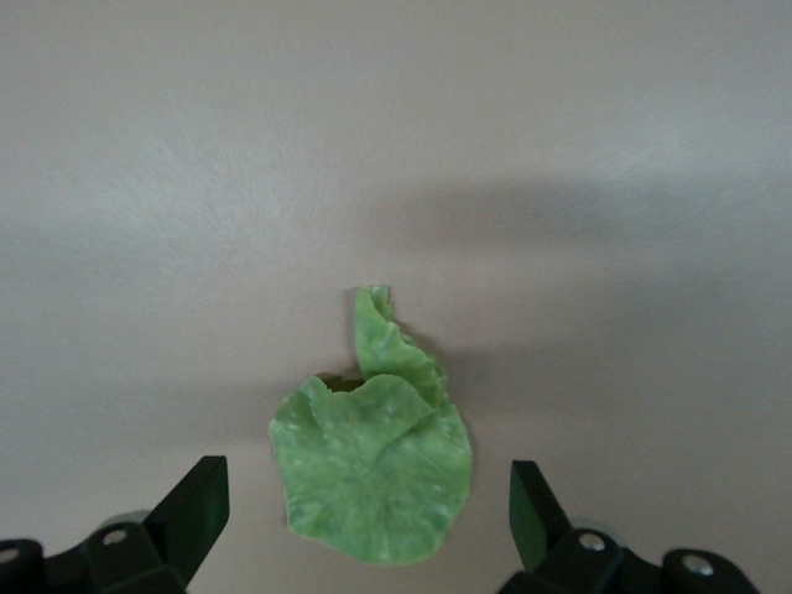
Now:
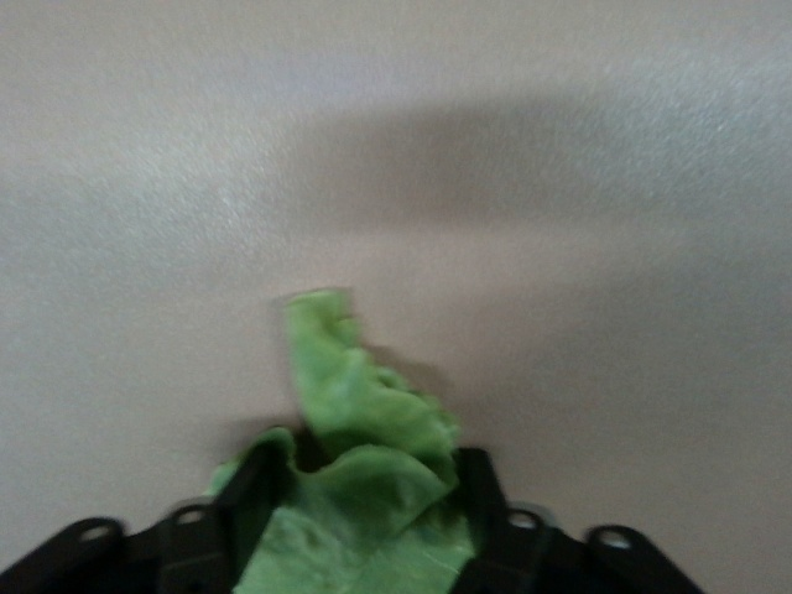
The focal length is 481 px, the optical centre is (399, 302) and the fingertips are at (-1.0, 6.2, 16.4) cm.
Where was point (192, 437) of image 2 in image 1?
[282, 369]
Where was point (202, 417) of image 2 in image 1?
[290, 357]
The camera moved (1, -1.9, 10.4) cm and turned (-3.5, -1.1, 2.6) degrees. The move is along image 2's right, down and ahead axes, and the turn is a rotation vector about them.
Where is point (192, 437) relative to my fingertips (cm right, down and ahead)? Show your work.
Match in image 1: (282, 369)
Lens distortion: small
Corrected for the turn = (282, 369) rotated by (3.5, 1.1, -2.6) degrees = (295, 344)
Shift in x = 295 - 192 = 103 px
Pixels from centre = 295 - 399 = -104 px
Depth = (focal length × move right - pixels from centre × move ahead) / shift = (481 × 1 - (-104) × 10.4) / 103 = (481 - (-1081.6)) / 103 = 1562.6 / 103 = 15.2 cm
Right of the camera = (x - centre x) × depth / focal length = (192 - 399) × 15.2 / 481 = -6.5 cm
Down from the camera = (y - centre y) × depth / focal length = (437 - 302) × 15.2 / 481 = 4.3 cm
From the fingertips = (right, down, depth) - fingertips = (-6.5, 4.3, 15.2) - (-1.0, 6.2, 16.4) = (-5.5, -1.9, -1.2) cm
If I closed now, would that point be between the fingertips? no
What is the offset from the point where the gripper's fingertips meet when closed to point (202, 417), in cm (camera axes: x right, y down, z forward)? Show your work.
Match in image 1: (290, 357)
Lens distortion: small
Corrected for the turn = (290, 357) rotated by (3.5, 1.1, -2.6) degrees = (302, 332)
Shift in x = 302 - 202 = 100 px
Pixels from centre = 302 - 399 = -97 px
Depth = (focal length × move right - pixels from centre × move ahead) / shift = (481 × 1 - (-97) × 10.4) / 100 = (481 - (-1008.8)) / 100 = 1489.8 / 100 = 14.9 cm
Right of the camera = (x - centre x) × depth / focal length = (202 - 399) × 14.9 / 481 = -6.1 cm
Down from the camera = (y - centre y) × depth / focal length = (417 - 302) × 14.9 / 481 = 3.6 cm
From the fingertips = (right, down, depth) - fingertips = (-6.1, 3.6, 14.9) - (-1.0, 6.2, 16.4) = (-5.1, -2.6, -1.5) cm
If I closed now, would that point be between the fingertips? no
